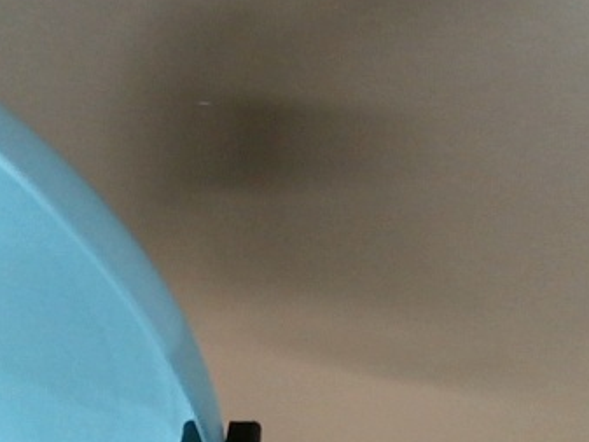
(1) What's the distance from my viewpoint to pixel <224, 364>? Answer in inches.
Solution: 14.4
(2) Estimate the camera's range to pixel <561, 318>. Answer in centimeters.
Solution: 29.5
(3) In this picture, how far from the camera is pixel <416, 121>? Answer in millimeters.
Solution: 262
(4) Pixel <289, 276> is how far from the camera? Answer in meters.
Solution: 0.321
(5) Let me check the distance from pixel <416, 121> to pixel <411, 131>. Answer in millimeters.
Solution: 5
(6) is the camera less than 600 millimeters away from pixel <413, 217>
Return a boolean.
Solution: True
